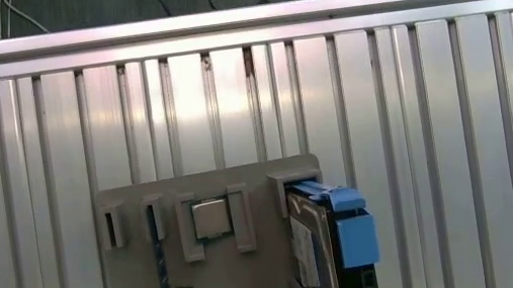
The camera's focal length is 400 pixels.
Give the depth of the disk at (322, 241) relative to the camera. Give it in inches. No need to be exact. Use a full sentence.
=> From the lens, the disk at (322, 241) is about 9 in away.
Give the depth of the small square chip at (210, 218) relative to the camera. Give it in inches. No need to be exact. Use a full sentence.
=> From the lens, the small square chip at (210, 218) is about 14 in away.
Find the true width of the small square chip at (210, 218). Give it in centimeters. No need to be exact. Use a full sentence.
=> A gripper closing on the small square chip at (210, 218) needs an opening of about 3 cm.
